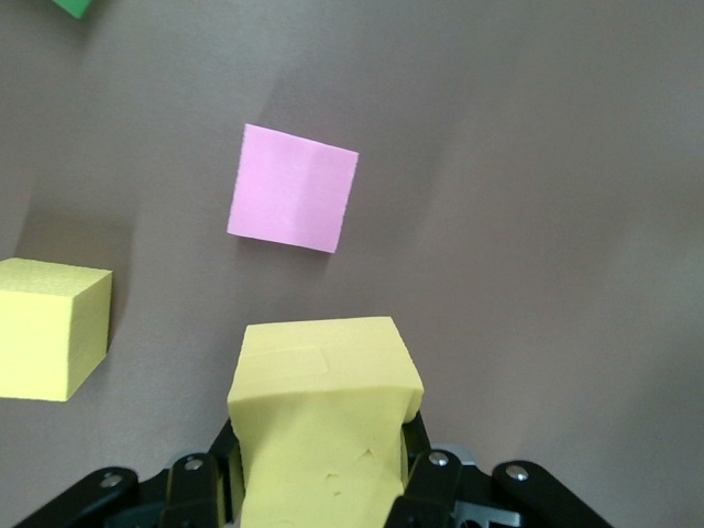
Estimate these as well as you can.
the yellow block @ (323, 424) distance from lens (centimeters) = 12.7
the surface at (13, 177) distance from the yellow block @ (323, 424) (centimeters) = 25.9
camera depth of the surface at (110, 447) (centimeters) = 30.8
the surface at (663, 499) distance from viewpoint (centimeters) = 42.0
camera depth of the surface at (13, 177) (centimeters) = 25.8
direct distance the surface at (561, 121)–the surface at (685, 208) (centimeters) = 13.9
distant one of the surface at (11, 162), the surface at (561, 121) = surface at (561, 121)
3D distance between the surface at (11, 162) and the surface at (663, 499) (centimeters) = 61.7
